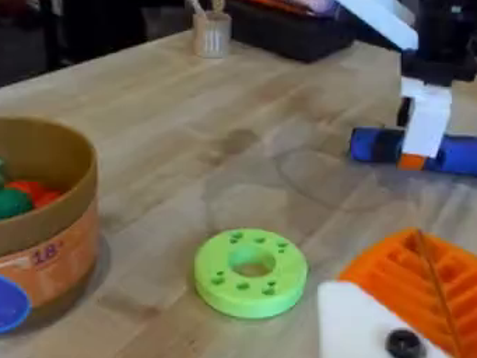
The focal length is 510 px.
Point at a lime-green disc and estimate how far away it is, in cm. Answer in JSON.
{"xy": [249, 262], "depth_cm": 41.3}
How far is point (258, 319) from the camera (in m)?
0.377
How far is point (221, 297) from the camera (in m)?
0.368
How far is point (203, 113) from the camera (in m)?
0.650
